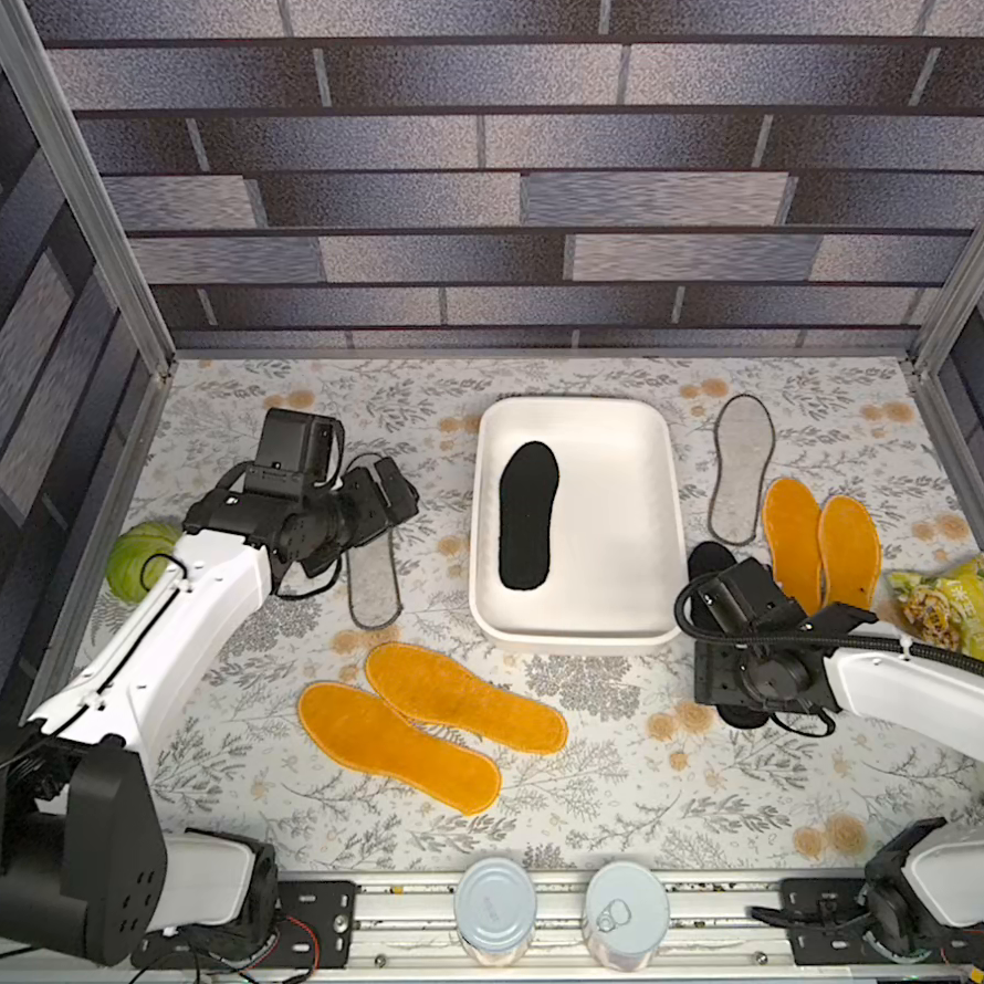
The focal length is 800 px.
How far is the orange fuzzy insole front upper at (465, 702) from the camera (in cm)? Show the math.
Endpoints: (366, 664), (564, 741)
Physical size ≈ 23.8 cm
Apparent size = √((564 - 366)² + (741 - 664)²) = 212 px
Depth = focal length × physical size / apparent size = 800 × 23.8 / 212 = 89.8 cm
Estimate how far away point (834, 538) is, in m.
1.021
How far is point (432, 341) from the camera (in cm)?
126.4
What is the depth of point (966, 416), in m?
1.185
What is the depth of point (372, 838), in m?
0.808
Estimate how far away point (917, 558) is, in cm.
101.2
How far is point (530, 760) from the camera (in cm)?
85.4
